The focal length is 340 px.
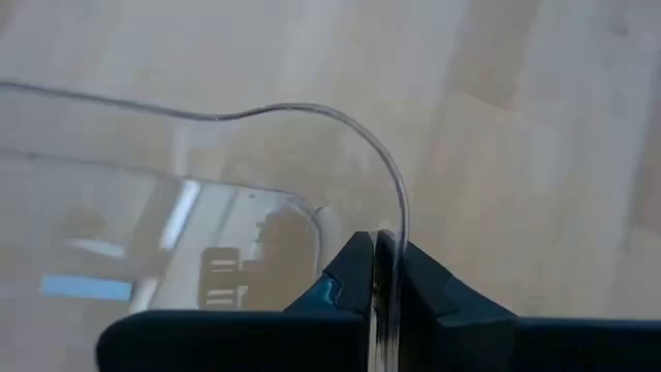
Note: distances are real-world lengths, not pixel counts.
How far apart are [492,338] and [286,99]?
0.539 ft

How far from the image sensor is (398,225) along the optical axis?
0.184 meters

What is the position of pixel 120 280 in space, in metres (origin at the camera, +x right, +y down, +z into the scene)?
(-0.104, 0.044, 0.162)

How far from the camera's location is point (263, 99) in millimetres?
180

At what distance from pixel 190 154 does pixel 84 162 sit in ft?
0.167

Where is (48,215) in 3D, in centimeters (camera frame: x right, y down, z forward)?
(-13.8, 1.2, 16.0)

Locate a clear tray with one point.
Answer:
(398,186)

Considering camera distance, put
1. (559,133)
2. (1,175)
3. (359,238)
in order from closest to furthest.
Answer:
(359,238) < (1,175) < (559,133)

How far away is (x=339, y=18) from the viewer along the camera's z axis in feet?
0.623

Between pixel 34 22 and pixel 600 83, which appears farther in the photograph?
pixel 600 83

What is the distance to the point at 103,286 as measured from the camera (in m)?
0.161

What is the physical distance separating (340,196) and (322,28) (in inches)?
3.77

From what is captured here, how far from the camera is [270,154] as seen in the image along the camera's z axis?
0.178 meters

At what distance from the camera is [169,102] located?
172 millimetres

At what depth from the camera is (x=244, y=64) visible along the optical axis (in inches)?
7.07

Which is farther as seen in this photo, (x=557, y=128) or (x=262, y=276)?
(x=557, y=128)

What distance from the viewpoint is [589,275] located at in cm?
20.0
